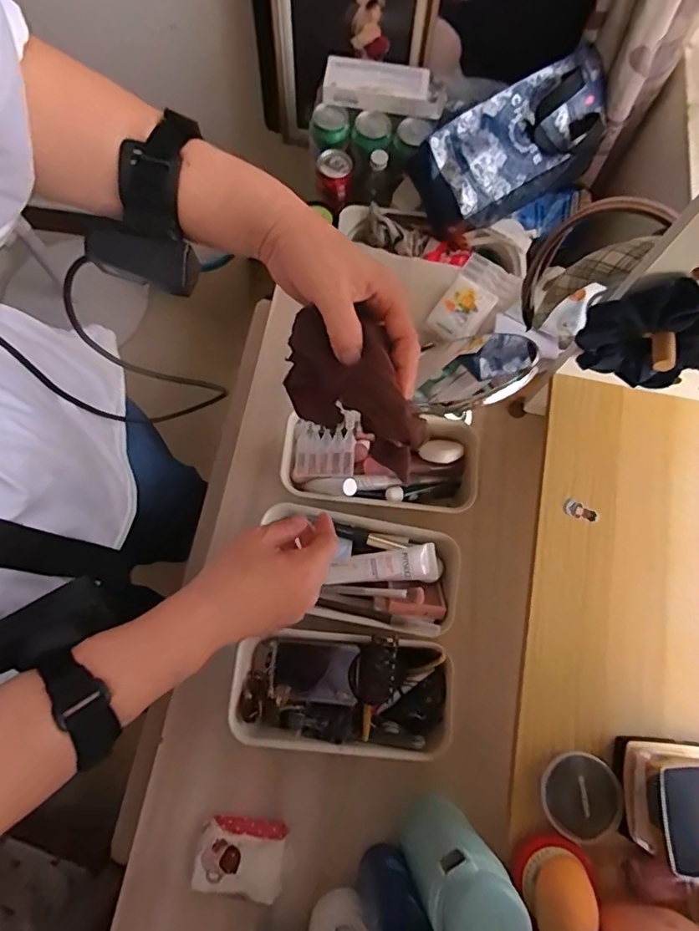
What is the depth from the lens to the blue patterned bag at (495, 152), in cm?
77.4
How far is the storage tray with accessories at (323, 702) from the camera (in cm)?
47.7
